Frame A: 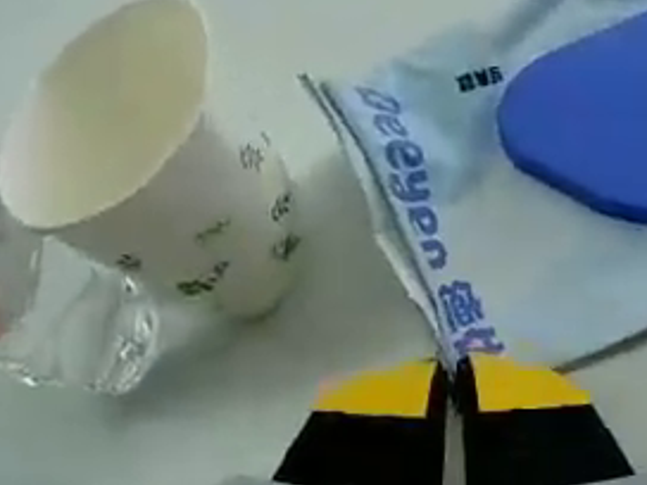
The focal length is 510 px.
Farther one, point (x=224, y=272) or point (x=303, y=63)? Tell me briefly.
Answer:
Between point (x=224, y=272) and point (x=303, y=63), the one lying at greater depth is point (x=303, y=63).
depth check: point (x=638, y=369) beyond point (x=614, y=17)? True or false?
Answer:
False.
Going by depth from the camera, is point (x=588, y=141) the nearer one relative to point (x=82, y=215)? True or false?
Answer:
False.
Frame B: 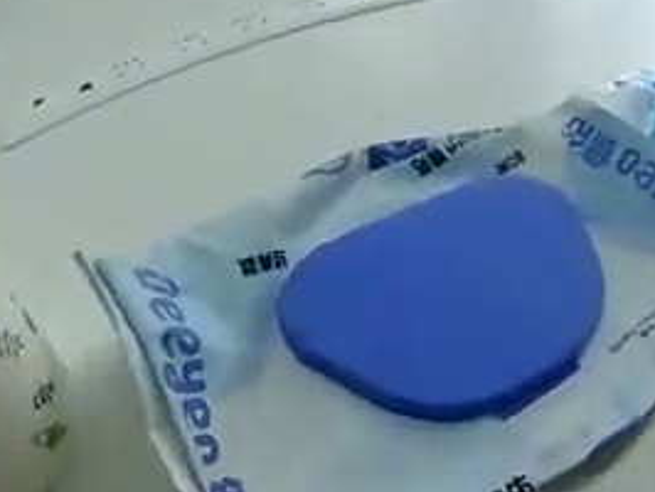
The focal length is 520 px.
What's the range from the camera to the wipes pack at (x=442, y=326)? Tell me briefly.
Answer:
The range from the camera to the wipes pack at (x=442, y=326) is 14.2 centimeters.
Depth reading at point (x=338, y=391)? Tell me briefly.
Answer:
The camera sees point (x=338, y=391) at a depth of 13.5 centimeters.
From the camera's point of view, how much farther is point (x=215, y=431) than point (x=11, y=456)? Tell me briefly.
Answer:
The difference in camera distance, point (x=215, y=431) minus point (x=11, y=456), is 2.8 centimeters.
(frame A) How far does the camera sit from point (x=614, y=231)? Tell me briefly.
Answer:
The camera sees point (x=614, y=231) at a depth of 12.0 centimeters.
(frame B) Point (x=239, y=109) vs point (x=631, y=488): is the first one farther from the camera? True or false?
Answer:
True.
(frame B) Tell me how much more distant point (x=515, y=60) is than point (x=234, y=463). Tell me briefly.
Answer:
The depth of point (x=515, y=60) exceeds that of point (x=234, y=463) by 14.7 centimeters.
